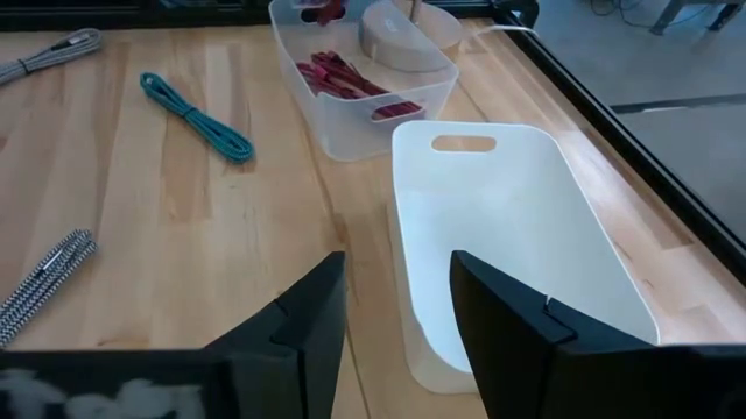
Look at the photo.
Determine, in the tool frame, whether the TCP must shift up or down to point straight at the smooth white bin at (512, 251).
down

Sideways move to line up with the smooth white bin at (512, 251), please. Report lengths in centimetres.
11.3 centimetres to the right

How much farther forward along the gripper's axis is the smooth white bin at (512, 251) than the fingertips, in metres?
0.204 metres

